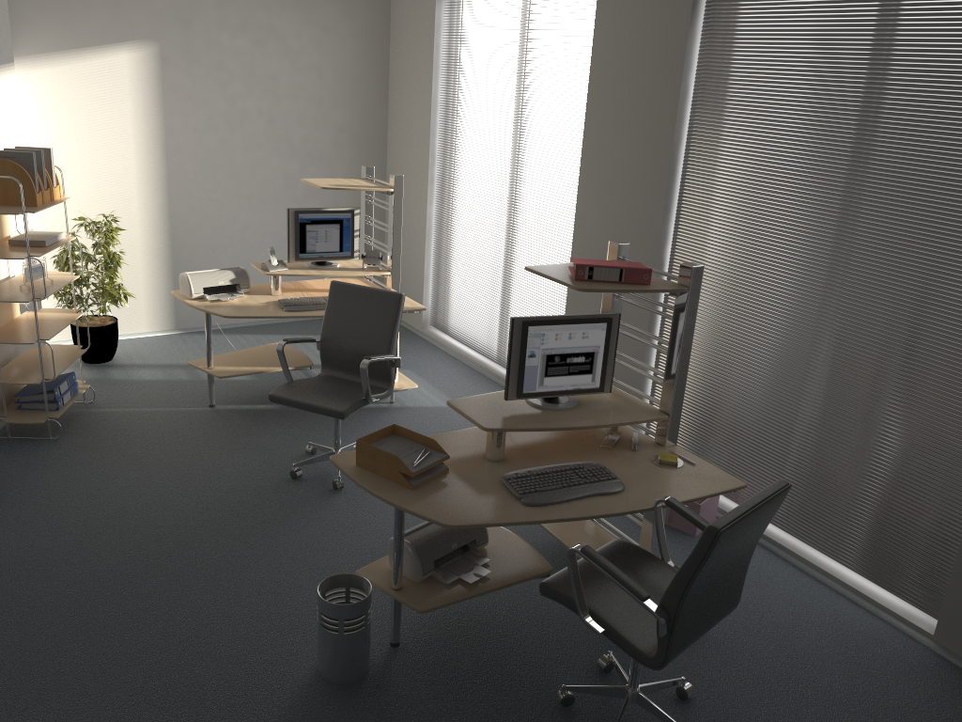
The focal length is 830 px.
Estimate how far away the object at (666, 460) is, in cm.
361.4
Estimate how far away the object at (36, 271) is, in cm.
501.0
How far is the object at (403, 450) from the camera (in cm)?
337.1
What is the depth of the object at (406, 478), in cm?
339.0
